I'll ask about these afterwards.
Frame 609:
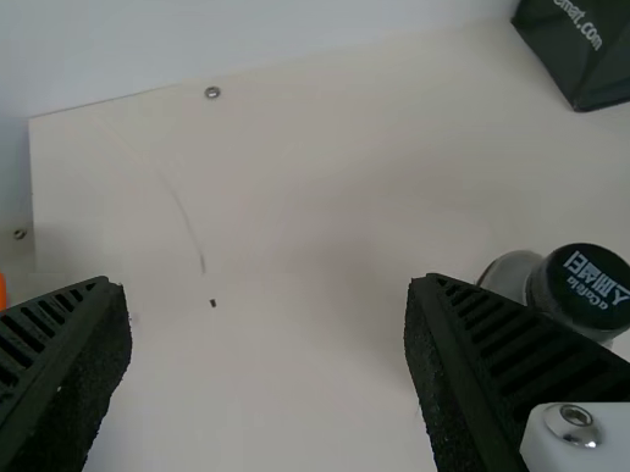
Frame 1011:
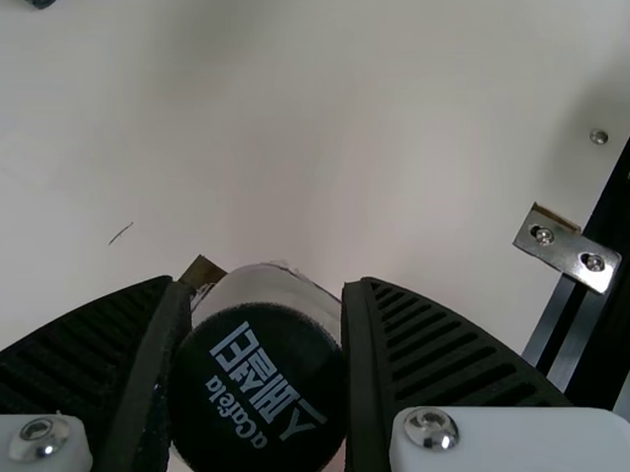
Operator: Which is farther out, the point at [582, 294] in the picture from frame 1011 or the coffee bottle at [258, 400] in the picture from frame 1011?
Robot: point at [582, 294] in the picture from frame 1011
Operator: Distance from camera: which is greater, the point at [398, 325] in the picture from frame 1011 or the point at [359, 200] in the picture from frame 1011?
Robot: point at [359, 200] in the picture from frame 1011
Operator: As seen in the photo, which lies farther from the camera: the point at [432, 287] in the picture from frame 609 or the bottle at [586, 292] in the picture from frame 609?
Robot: bottle at [586, 292] in the picture from frame 609
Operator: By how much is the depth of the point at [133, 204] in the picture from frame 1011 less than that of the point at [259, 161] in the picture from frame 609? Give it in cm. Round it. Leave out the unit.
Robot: 7
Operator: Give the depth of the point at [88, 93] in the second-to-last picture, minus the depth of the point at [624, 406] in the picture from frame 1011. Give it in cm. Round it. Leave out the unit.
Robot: 12
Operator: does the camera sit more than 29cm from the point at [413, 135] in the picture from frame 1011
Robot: yes
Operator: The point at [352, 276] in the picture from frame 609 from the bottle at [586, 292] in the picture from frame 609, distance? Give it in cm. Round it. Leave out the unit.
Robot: 20
